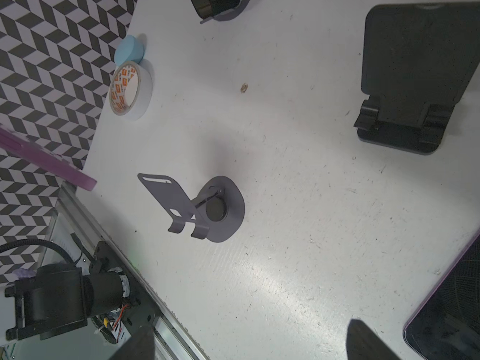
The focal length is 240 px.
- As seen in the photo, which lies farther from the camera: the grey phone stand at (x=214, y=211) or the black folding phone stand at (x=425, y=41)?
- The grey phone stand.
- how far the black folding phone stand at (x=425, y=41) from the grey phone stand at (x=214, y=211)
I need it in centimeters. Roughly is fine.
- 26 cm.
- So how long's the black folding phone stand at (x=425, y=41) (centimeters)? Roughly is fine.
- 11 cm.
